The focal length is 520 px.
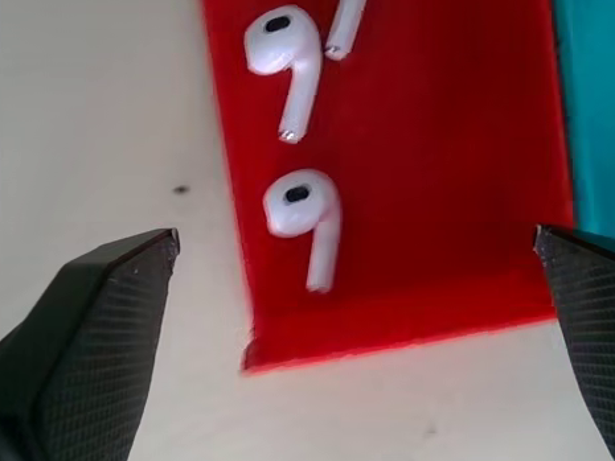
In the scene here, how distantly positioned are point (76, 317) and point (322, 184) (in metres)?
0.074

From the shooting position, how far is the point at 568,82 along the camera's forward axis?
12.6cm

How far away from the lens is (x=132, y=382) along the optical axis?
0.082 m

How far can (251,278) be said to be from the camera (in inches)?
5.41

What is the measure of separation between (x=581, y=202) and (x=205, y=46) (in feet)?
0.348

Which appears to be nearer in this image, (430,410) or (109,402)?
(109,402)

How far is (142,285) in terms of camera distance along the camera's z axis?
86 mm

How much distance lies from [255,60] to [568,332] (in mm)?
90

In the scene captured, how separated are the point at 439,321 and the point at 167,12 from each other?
0.349 feet

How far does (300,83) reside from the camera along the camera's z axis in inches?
5.08

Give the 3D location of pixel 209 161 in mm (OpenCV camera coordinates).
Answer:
(-26, -19, 143)

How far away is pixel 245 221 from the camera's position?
0.138 meters

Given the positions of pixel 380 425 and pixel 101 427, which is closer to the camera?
pixel 101 427

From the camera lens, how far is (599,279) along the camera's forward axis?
0.258 feet

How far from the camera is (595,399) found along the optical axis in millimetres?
80

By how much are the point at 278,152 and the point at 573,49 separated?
0.262 feet

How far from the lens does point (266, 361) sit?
0.382 feet

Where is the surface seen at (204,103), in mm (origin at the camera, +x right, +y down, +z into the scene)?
(-28, -35, 142)

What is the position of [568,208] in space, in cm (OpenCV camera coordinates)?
(6.5, -0.6, 12.6)

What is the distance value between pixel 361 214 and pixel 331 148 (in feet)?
0.063

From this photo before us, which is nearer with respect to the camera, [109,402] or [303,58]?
[109,402]
